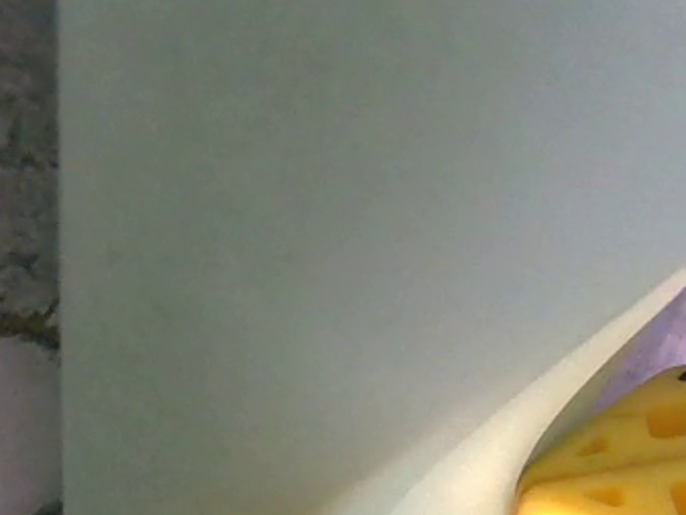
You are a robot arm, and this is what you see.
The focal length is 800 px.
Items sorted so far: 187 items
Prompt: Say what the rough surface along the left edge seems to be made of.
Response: It seems to be made of stone or brick.

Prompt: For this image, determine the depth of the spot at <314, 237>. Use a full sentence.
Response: The camera depth at the spot at <314, 237> is 3.1 in.

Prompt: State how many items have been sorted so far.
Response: So far, 187 items have been sorted.

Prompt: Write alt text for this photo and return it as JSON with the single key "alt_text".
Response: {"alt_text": "A large plain grey-green surface fills most of the view, with a rough grey surface at the left edge and a yellow object with orange patches at the lower right."}

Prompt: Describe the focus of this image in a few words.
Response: Soft and slightly blurry

